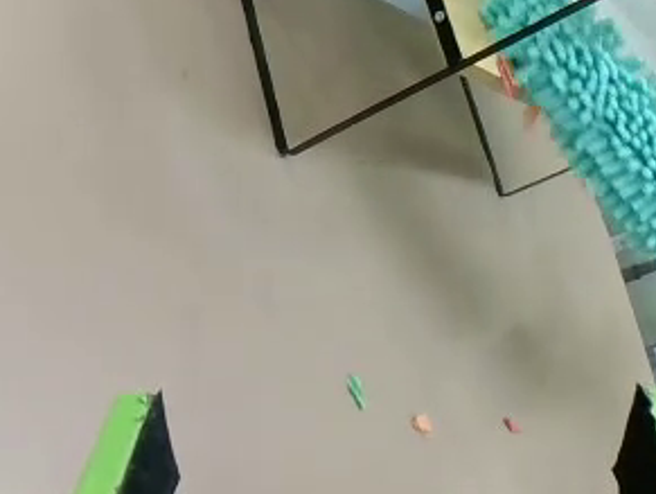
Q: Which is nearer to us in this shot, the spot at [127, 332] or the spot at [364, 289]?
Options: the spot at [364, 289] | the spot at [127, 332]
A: the spot at [127, 332]
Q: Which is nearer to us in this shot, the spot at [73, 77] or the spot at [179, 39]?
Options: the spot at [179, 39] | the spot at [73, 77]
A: the spot at [73, 77]
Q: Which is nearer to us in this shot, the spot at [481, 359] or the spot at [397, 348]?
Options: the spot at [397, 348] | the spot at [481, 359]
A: the spot at [397, 348]
